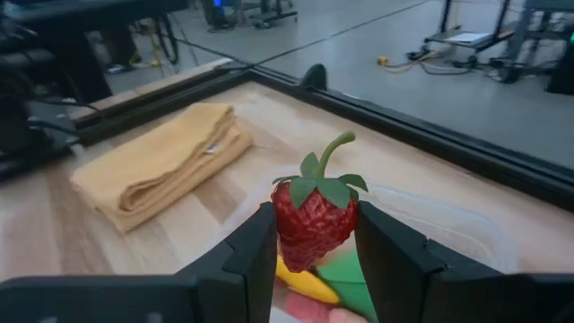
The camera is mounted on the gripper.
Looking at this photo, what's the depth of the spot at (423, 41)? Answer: 295.6 centimetres
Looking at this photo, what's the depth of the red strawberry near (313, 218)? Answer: 9.7 centimetres
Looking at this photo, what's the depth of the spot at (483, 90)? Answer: 218.1 centimetres
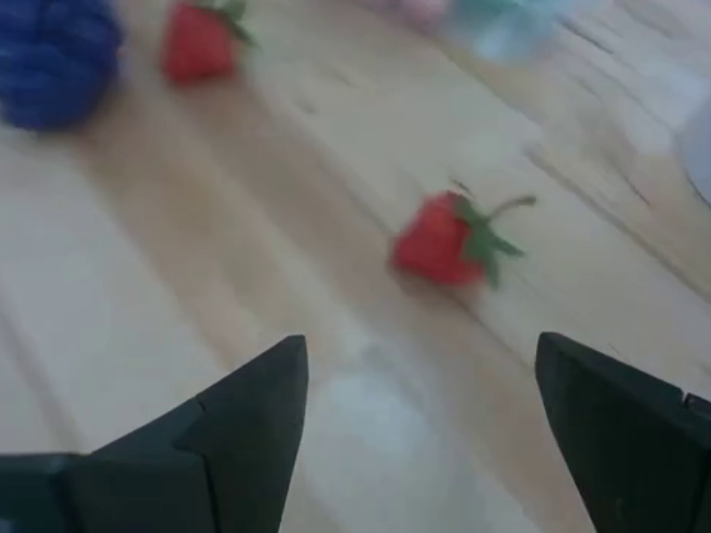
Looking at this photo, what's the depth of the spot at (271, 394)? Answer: 7.9 centimetres
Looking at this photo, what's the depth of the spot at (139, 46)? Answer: 23.7 centimetres
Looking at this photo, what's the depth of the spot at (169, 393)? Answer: 15.3 centimetres
